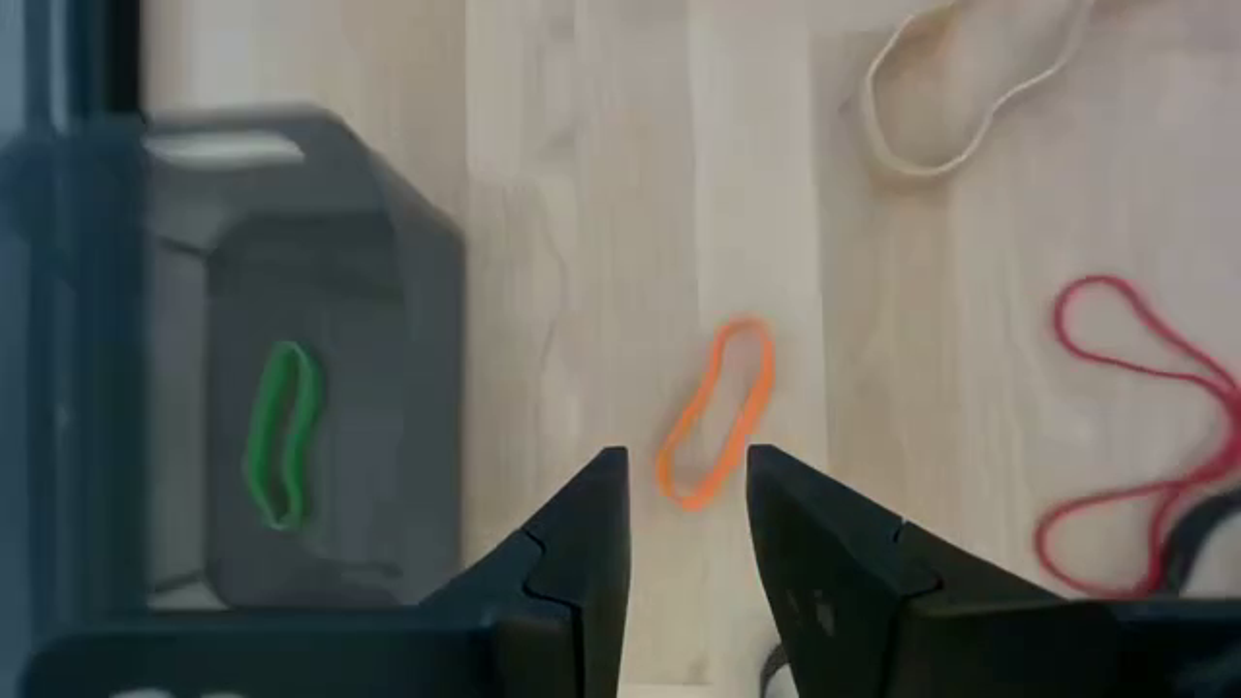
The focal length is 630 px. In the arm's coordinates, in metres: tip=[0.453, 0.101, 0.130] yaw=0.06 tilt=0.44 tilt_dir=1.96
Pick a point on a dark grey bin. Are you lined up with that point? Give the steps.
Dark grey bin: pixel (369, 291)
Where the gripper would land: (706, 429)
Gap right in the image ≈ -0.140 m
Gap up in the image ≈ 0.057 m
Image right, in the arm's axes = (cos(yaw), sin(yaw)) = (cos(0.06), sin(0.06)) = (0.998, 0.060)
Image up, in the arm's axes = (-sin(yaw), cos(yaw)) = (-0.060, 0.998)
Move = gap right * image right + gap up * image up = -0.140 * (0.998, 0.060) + 0.057 * (-0.060, 0.998) = (-0.143, 0.048) m
New position = tip + move = (0.453, 0.101) + (-0.143, 0.048) = (0.310, 0.149) m
Distance to move = sqrt((-0.143)^2 + 0.048^2) = 0.151 m
Lined up (within 0.02 m)? 0.151 >= 0.02, so no
